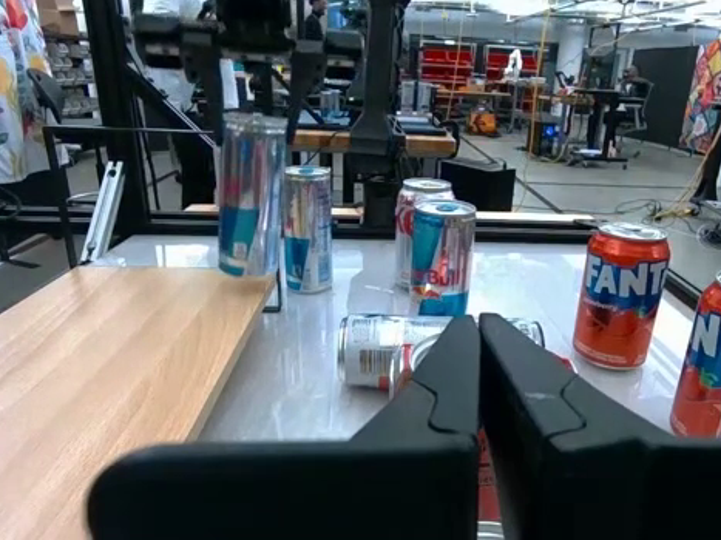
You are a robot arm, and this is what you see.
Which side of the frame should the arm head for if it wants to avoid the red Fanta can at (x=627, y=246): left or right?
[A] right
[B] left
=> B
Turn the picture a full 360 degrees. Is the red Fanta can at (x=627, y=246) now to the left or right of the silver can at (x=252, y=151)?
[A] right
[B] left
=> A
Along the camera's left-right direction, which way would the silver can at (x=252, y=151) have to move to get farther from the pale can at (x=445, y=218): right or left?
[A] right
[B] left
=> B
